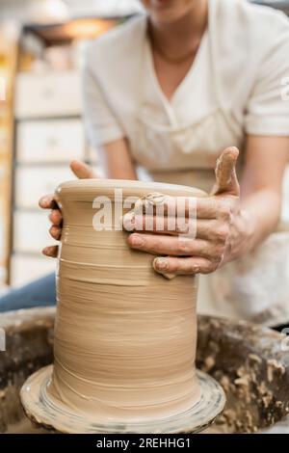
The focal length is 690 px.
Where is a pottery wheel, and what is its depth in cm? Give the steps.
Position in the image: (82, 425)
Edges: (24, 408), (221, 412)
Apparent size = sqrt((221 - 24)^2 + (412 - 408)^2) = 197 px
Actual size ≈ 23.0 cm
Distance from the camera = focal length * actual size / apparent size = 690 * 23.0 / 197 = 80.6 cm
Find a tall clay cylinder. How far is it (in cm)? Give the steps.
Position in the image: (118, 314)
Edges: (97, 181), (136, 420)
Apparent size = sqrt((136 - 97)^2 + (420 - 181)^2) = 242 px
Actual size ≈ 28.2 cm
Distance from the camera = focal length * actual size / apparent size = 690 * 28.2 / 242 = 80.4 cm
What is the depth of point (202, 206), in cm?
79.4
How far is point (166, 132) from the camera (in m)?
1.18
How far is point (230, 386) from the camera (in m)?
0.98
